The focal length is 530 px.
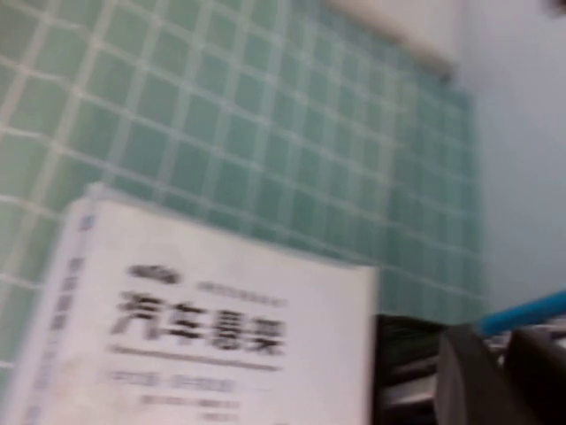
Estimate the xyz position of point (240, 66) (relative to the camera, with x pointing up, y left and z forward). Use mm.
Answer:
(147, 35, 515)

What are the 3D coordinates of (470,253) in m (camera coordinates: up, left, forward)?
(-0.040, -0.226, 0.626)

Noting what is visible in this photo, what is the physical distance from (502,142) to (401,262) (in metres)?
0.253

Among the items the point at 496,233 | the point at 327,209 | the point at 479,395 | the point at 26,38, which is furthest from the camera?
the point at 496,233

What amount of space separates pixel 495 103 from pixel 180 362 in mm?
602

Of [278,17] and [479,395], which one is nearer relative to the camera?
[479,395]

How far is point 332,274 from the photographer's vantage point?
0.365 m

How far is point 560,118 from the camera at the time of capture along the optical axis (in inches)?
24.87

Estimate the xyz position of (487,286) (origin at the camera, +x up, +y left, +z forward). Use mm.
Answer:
(-78, -245, 625)

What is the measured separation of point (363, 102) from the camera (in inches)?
24.27

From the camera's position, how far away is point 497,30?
75.2cm

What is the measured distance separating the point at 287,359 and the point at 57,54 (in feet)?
0.934

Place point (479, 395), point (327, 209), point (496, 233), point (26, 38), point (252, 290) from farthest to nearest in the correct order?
point (496, 233) > point (327, 209) > point (26, 38) > point (252, 290) > point (479, 395)

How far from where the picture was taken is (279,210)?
48.1 centimetres

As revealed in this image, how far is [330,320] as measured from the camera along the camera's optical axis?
1.150ft

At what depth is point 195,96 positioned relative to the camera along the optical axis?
1.540 ft

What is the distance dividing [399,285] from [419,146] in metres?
0.199

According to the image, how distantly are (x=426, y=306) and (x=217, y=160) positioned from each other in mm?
263

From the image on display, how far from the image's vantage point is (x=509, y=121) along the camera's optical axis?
0.692m

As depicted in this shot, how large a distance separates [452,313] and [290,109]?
0.272 meters

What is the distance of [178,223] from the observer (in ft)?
1.030

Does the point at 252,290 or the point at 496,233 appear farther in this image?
the point at 496,233

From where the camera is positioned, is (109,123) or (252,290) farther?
(109,123)
